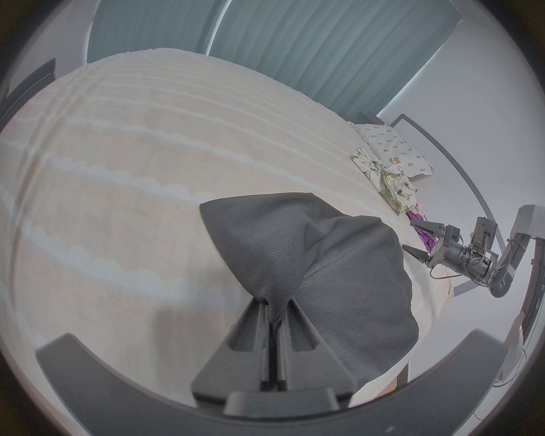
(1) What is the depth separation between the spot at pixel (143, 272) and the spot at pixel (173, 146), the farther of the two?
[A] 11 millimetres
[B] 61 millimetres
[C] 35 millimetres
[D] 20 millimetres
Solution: [B]
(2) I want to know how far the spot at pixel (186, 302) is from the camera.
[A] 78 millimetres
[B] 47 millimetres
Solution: [A]
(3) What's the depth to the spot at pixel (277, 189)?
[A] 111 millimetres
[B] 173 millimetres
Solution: [B]
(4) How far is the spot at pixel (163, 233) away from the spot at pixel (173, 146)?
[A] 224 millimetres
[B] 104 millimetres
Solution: [B]
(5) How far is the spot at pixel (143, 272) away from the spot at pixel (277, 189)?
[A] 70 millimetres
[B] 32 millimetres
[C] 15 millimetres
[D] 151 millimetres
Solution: [D]
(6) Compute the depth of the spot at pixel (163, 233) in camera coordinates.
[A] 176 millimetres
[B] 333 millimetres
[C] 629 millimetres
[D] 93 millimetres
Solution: [D]
